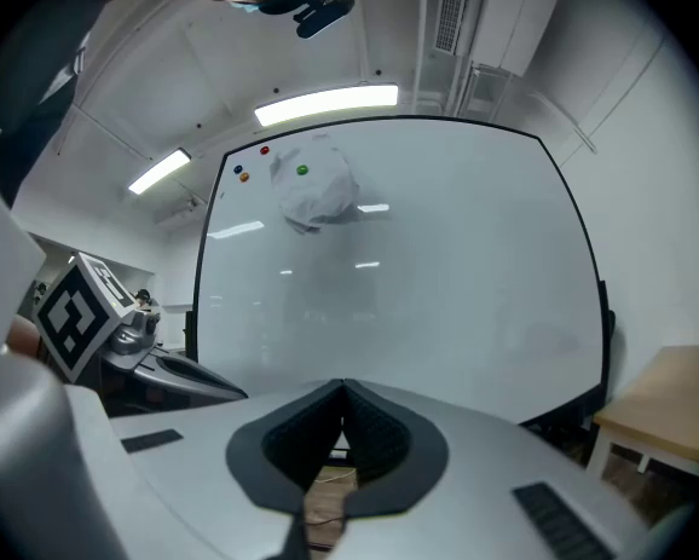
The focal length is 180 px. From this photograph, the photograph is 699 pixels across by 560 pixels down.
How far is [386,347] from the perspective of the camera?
340mm

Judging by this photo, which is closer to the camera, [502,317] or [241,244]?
[502,317]

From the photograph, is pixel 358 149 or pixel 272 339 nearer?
pixel 272 339

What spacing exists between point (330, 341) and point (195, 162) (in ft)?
10.559

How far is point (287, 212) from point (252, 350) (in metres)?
0.343

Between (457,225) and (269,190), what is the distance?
0.498 meters

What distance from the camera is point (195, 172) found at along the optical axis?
2.022m

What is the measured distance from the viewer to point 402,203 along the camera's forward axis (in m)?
0.407

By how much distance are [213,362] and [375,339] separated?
412 mm

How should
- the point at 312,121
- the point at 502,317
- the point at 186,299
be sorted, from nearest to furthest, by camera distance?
the point at 502,317 → the point at 312,121 → the point at 186,299

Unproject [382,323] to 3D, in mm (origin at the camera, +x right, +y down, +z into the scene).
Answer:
(66, 86, 351)

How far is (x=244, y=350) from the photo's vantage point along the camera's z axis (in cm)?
37.1

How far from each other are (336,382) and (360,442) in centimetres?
3.6

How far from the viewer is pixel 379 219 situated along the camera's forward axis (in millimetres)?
404

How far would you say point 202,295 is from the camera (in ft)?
1.371

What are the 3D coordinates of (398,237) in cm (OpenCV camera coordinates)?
(10.7, -9.3, 38.9)

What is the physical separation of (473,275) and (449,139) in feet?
1.401

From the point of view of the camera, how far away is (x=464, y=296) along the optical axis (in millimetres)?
343

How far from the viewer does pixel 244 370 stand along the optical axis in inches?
14.14

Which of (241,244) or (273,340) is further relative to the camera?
(241,244)

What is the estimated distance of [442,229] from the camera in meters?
0.382

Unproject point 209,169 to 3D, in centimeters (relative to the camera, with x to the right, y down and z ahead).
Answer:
(-204.2, -166.9, 207.3)

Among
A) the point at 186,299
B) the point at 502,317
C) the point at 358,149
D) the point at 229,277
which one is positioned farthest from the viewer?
the point at 186,299
